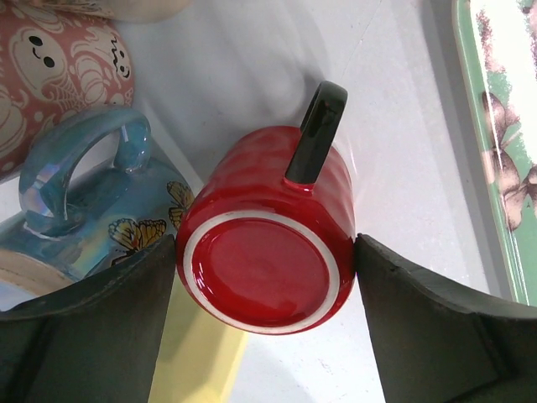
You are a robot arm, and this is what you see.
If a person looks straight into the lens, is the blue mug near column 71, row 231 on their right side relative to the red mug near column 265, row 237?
yes
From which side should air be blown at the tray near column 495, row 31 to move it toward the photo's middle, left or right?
right
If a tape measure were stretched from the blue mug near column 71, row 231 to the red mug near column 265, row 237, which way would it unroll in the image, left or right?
right
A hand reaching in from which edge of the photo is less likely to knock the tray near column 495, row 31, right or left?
left
